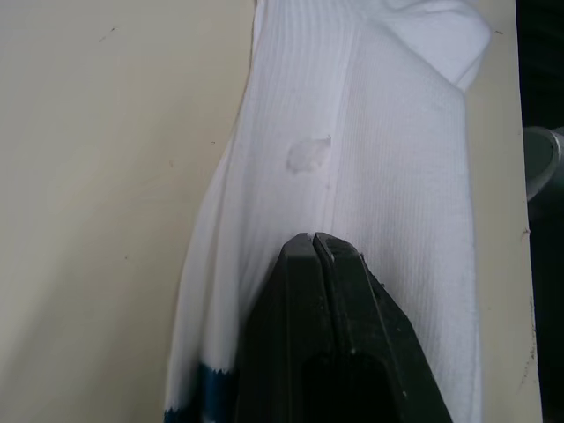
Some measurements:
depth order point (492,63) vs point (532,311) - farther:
Point (492,63)
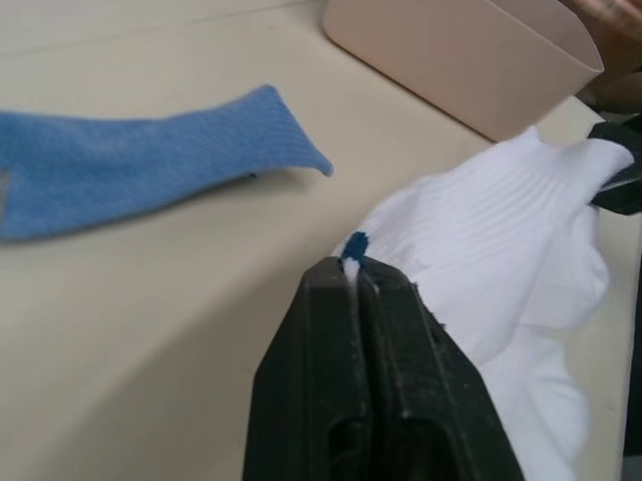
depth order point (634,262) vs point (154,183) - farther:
Point (634,262)
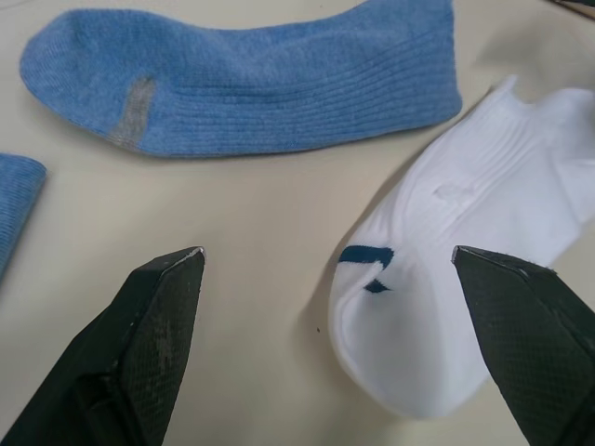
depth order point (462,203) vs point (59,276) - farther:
Point (462,203)
